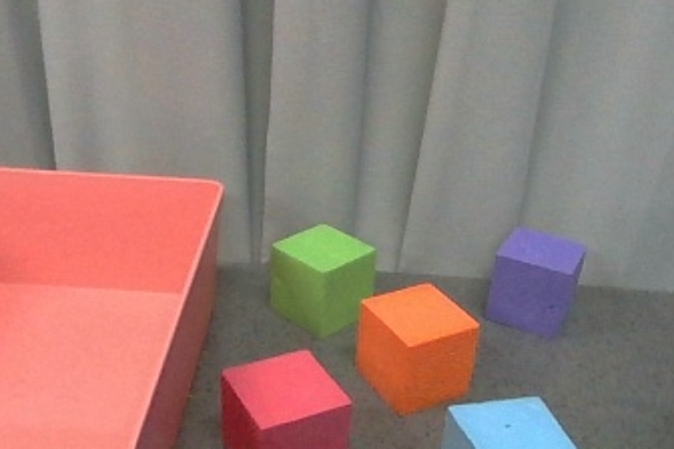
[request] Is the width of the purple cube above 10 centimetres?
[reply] no
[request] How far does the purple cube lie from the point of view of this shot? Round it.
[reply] ~63 centimetres
